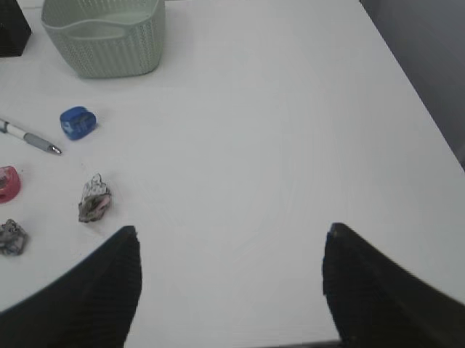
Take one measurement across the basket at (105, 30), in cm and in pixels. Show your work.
Actual span: about 14.5 cm
Opposite edges: (50, 39), (163, 39)
Apparent span = 163 - 50 = 113 px
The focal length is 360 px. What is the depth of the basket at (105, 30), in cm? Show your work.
Depth = focal length * actual span / apparent span = 360 * 14.5 / 113 = 46.2 cm
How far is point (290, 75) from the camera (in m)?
0.53
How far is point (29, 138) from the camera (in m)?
0.44
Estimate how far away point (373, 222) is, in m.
0.38
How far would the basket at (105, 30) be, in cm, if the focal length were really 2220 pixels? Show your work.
Depth = focal length * actual span / apparent span = 2220 * 14.5 / 113 = 284.9 cm
